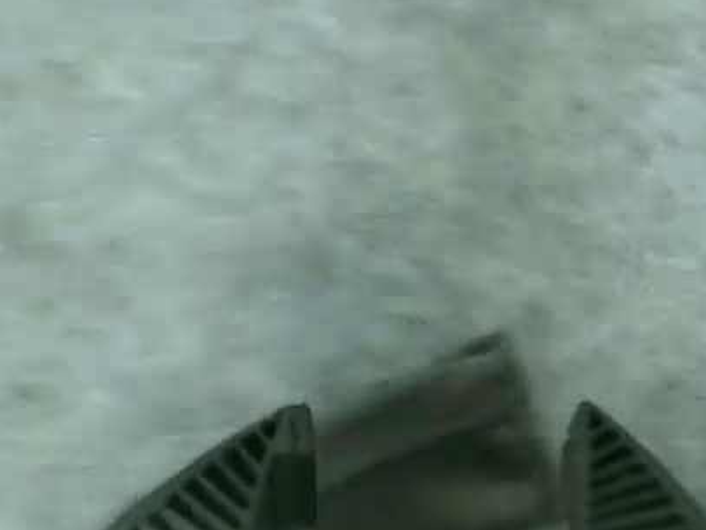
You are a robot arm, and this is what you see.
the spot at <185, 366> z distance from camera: 0.17 meters
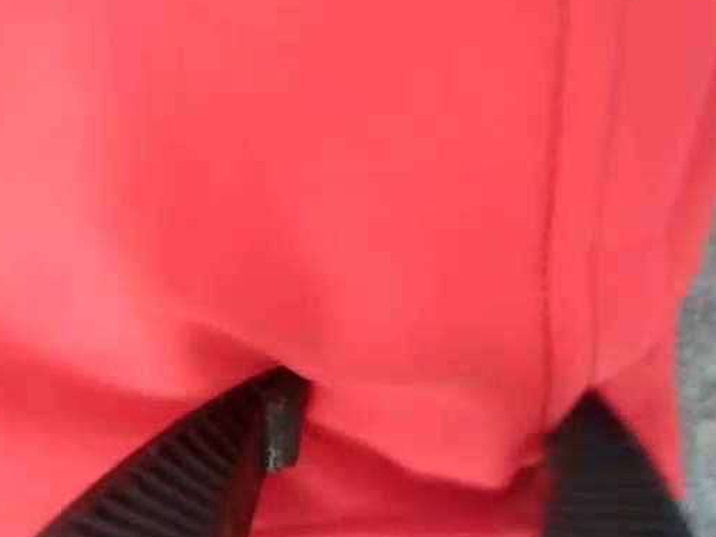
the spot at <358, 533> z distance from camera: 0.12 meters
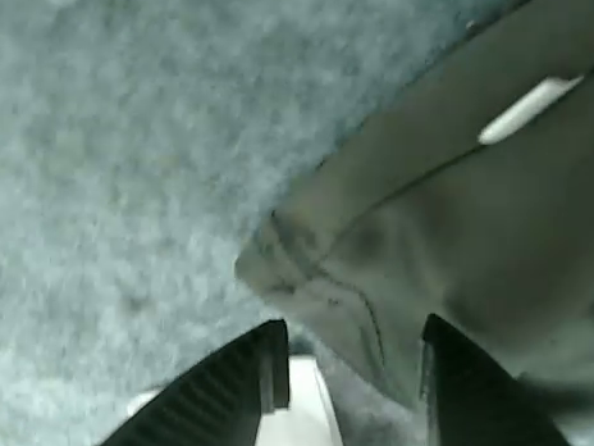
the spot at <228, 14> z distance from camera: 0.13 meters
